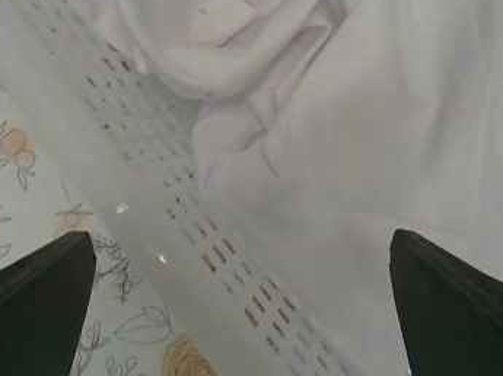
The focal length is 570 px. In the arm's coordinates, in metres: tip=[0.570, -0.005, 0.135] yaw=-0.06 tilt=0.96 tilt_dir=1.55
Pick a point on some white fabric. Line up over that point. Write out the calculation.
White fabric: pixel (451, 56)
Where the gripper would land: (250, 239)
Error right in the picture ≈ 0.073 m
Error up in the picture ≈ 0.067 m
Picture right, in the arm's axes = (cos(yaw), sin(yaw)) = (cos(-0.06), sin(-0.06)) = (0.998, -0.060)
Picture up, in the arm's axes = (-sin(yaw), cos(yaw)) = (0.060, 0.998)
Move = error right × picture right + error up × picture up = 0.073 × (0.998, -0.060) + 0.067 × (0.060, 0.998) = (0.077, 0.062) m
New position = tip + move = (0.570, -0.005) + (0.077, 0.062) = (0.647, 0.057) m
Length of the move = √(0.077² + 0.062²) = 0.099 m
Lined up to begin with (within 0.02 m)? 0.099 ≥ 0.02, so no
